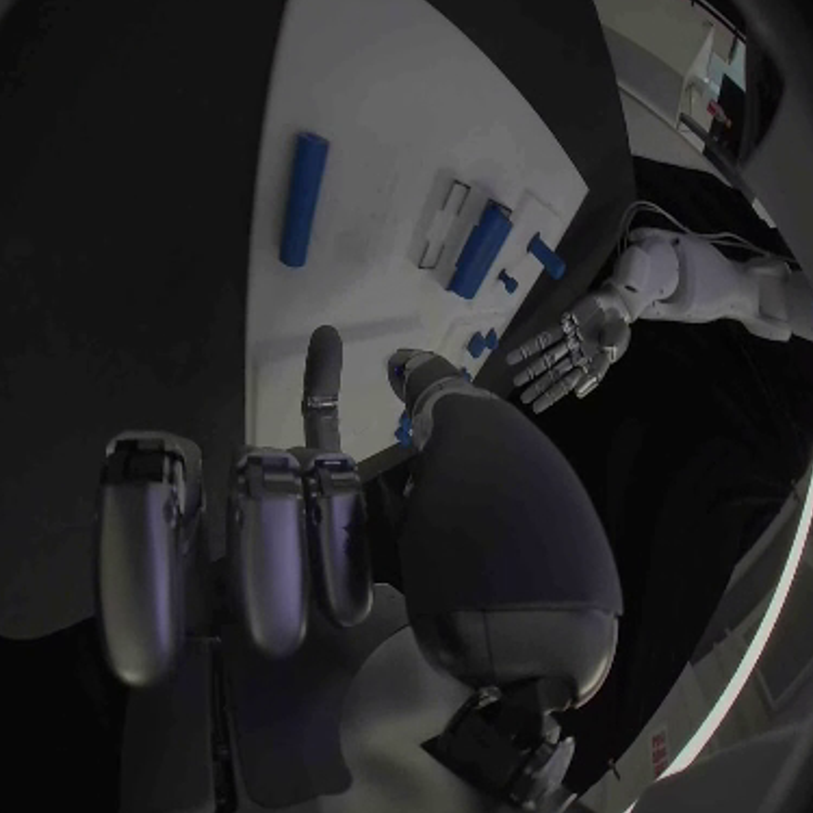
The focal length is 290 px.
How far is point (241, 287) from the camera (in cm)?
14.4
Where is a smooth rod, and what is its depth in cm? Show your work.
Location: (306, 196)
Endpoints: (290, 265), (314, 133)
Size in pixels = √((314 - 290)² + (265 - 133)²) = 134 px
Physical size ≈ 5.0 cm
Distance = focal length · physical size / size in pixels = 290 · 5.0 / 134 = 10.8 cm
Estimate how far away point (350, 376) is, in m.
0.240
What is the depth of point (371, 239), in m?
0.168
